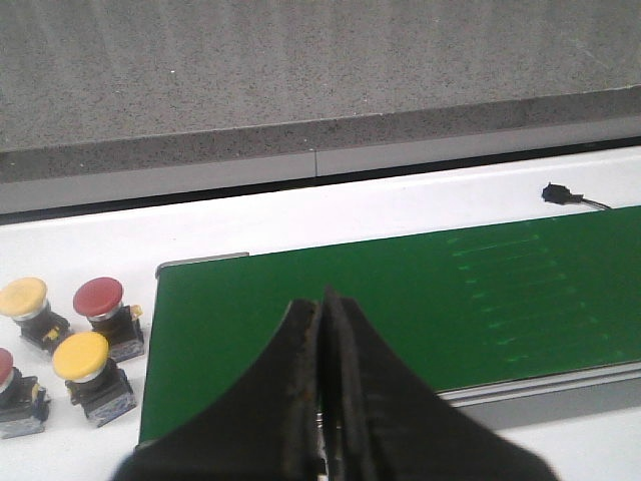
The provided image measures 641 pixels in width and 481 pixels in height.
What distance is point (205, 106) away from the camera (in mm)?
566

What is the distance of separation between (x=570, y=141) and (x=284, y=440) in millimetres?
662

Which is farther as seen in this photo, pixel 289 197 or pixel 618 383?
pixel 289 197

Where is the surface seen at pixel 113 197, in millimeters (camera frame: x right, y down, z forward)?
(-245, -24, 583)

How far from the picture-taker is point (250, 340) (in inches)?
14.41

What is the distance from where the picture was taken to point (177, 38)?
71.0 centimetres

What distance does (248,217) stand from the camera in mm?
568

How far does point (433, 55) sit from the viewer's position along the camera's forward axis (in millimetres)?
643

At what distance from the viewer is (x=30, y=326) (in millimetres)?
406

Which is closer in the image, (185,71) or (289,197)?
(289,197)

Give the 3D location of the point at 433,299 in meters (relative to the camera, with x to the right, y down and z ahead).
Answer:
(0.088, 0.063, 0.386)

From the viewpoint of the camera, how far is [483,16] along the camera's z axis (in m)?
0.733

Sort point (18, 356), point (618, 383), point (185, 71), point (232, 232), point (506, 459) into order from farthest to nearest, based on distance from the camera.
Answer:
1. point (185, 71)
2. point (232, 232)
3. point (18, 356)
4. point (618, 383)
5. point (506, 459)

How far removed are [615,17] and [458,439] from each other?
82.8 cm

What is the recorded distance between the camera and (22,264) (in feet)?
1.721

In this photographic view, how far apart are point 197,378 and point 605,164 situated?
54.7 cm

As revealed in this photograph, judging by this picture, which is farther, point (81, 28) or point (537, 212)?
point (81, 28)

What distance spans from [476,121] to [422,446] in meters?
0.559

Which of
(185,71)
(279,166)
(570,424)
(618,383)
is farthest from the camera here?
(185,71)

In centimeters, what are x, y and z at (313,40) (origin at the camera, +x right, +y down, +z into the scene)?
(-1.0, -24.9, 69.1)

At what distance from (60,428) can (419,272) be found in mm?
313

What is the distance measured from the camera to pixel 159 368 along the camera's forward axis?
352mm

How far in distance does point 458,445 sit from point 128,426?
39.6 cm
